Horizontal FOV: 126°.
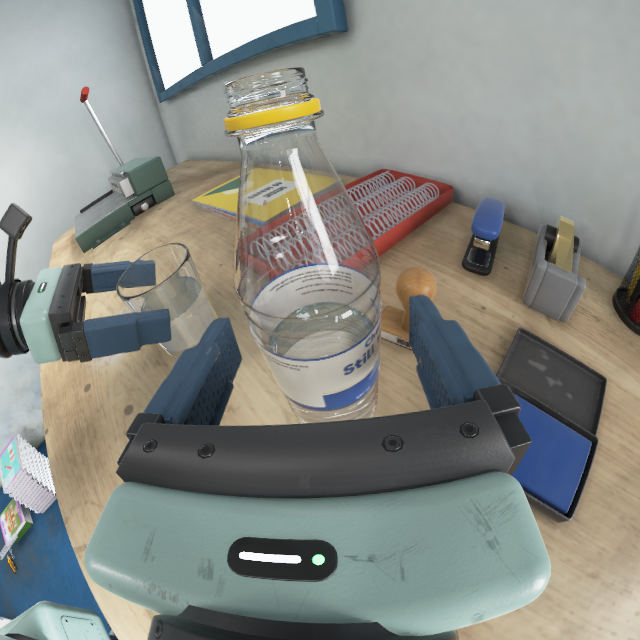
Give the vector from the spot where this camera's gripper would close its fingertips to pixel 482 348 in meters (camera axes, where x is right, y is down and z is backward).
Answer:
(0.147, 0.021, -0.080)

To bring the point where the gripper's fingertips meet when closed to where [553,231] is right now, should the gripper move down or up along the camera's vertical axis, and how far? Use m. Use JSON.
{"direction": "up", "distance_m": 0.111}

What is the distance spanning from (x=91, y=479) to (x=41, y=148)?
4.441ft

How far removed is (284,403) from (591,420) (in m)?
0.268

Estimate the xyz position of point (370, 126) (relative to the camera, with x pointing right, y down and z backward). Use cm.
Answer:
(9.2, -35.2, -44.2)

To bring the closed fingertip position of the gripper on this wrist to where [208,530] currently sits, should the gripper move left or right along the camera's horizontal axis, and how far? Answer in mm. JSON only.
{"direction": "left", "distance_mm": 21}

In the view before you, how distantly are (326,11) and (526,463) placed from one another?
2.063 feet

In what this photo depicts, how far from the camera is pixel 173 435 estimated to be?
6.6 centimetres

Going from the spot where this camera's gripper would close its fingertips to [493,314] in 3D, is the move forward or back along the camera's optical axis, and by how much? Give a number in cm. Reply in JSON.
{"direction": "forward", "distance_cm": 10.4}

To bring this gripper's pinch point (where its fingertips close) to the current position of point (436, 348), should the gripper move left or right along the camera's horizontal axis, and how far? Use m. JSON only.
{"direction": "right", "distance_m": 0.043}

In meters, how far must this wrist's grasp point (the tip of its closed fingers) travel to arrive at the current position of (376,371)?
0.039

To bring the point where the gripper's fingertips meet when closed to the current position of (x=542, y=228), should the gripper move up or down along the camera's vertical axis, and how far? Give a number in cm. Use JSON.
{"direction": "up", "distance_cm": 11.7}

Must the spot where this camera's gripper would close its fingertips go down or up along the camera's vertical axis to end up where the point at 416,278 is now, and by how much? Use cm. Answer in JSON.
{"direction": "up", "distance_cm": 3.5}

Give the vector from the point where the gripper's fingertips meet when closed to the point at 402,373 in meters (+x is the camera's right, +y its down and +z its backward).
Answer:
(0.068, 0.039, -0.078)

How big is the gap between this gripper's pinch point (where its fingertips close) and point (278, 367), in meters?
0.034

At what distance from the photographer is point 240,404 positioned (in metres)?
0.233

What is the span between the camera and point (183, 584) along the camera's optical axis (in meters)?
0.031

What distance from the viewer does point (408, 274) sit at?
0.202 meters

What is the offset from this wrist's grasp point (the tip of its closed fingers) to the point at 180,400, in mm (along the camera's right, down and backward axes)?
(-51, 24, 59)

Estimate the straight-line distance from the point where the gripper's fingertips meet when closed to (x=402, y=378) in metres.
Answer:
0.110
